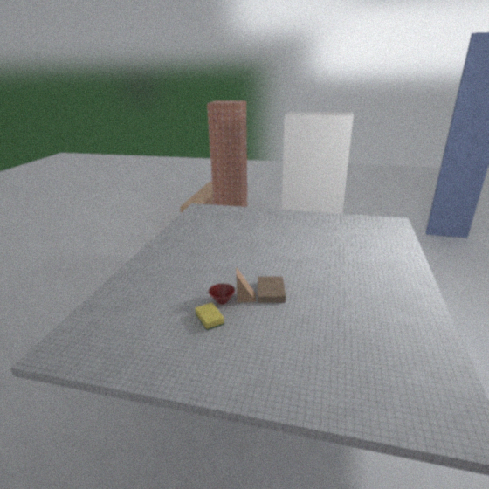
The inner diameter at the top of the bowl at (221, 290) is 0.08 m.
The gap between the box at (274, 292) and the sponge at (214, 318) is 0.14 m.
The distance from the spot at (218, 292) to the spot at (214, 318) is 0.14 m.
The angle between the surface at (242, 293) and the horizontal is 90 degrees.
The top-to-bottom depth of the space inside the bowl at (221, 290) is 0.04 m.
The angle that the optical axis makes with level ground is 26 degrees.
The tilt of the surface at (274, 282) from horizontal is 0 degrees.
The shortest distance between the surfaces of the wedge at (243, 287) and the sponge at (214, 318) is 0.08 m.
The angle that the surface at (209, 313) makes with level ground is 0 degrees.
